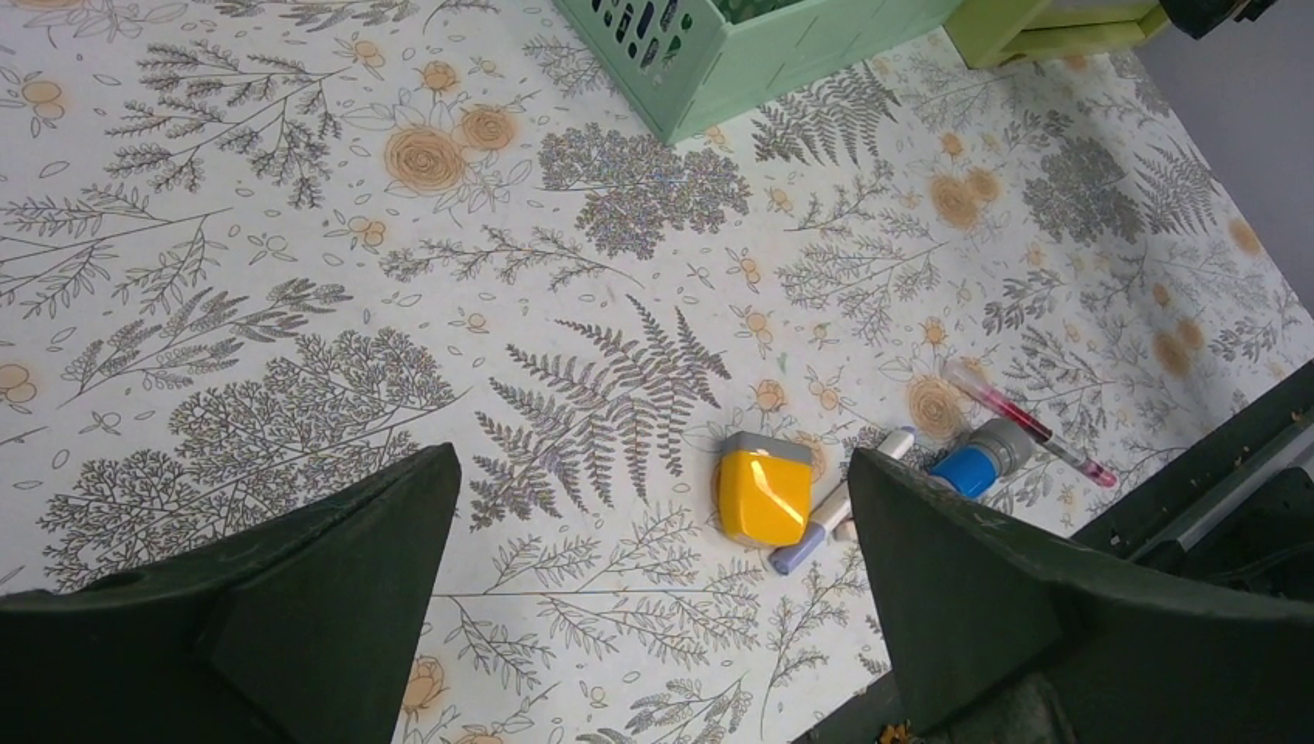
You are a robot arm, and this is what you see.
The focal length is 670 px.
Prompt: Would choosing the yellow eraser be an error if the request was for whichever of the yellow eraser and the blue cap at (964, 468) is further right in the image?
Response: yes

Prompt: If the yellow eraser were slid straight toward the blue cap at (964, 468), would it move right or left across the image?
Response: right

